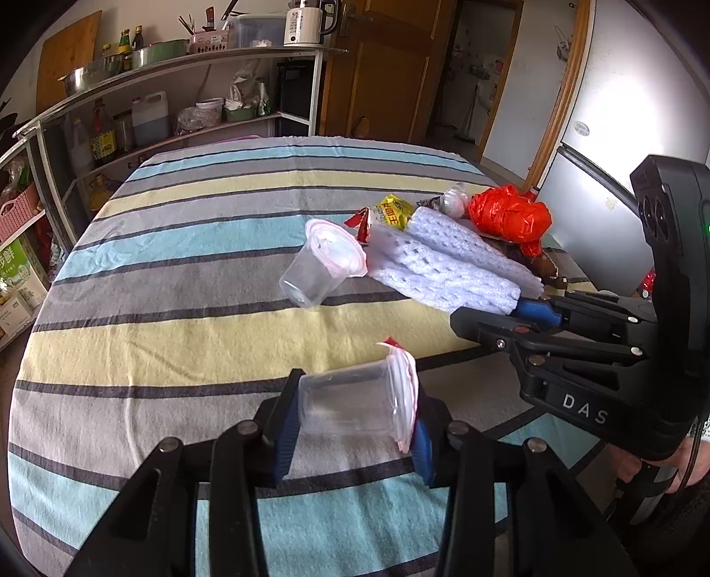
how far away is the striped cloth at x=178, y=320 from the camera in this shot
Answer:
0.141 metres
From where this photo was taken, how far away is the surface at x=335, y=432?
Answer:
0.114 metres
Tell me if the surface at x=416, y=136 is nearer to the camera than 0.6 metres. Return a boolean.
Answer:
false
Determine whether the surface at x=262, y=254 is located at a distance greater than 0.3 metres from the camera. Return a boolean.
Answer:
false
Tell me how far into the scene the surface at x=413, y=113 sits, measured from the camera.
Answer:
1.285 metres
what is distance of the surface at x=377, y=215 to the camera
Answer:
0.205 metres
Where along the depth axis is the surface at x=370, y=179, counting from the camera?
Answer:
0.297 metres
